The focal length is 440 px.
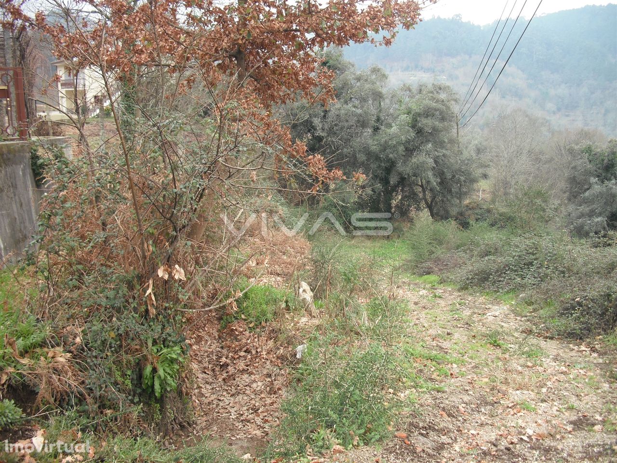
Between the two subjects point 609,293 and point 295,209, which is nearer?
point 609,293

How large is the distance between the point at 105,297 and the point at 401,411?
120 inches

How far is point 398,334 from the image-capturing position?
6.01m

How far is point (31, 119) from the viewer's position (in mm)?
6773

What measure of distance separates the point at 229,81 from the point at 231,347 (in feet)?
13.0

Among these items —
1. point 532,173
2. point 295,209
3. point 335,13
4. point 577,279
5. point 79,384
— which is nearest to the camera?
point 79,384

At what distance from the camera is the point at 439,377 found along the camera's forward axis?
17.3 feet

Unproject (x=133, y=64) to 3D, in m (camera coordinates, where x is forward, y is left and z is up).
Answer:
(6.50, 2.59, 2.47)

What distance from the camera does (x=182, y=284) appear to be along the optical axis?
175 inches

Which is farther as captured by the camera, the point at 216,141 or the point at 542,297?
the point at 542,297

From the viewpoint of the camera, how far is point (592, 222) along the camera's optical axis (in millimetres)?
15281

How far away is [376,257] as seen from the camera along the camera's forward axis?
9352 mm

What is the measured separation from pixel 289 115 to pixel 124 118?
12.4m

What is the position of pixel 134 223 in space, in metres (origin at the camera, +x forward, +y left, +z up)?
(4.11, 1.63, 0.07)

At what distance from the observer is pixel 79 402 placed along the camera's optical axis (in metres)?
3.74

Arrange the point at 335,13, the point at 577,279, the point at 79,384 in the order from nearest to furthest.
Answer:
the point at 79,384, the point at 335,13, the point at 577,279

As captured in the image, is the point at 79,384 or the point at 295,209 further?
the point at 295,209

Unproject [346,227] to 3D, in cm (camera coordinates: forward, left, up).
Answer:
(1914, -167, 18)

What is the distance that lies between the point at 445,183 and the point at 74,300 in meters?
18.1

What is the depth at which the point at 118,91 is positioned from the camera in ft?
25.0

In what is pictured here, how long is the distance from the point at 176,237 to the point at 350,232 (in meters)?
15.1

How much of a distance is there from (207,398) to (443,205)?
55.2ft

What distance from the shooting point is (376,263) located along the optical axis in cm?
802
